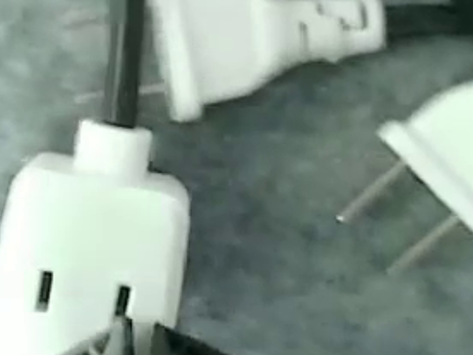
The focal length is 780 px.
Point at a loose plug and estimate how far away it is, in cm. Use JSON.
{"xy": [254, 36], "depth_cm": 11.8}
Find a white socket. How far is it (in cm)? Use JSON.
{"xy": [67, 270], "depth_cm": 11.7}
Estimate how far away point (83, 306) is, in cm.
11.7
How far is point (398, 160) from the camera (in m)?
0.127
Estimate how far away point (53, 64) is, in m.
0.128
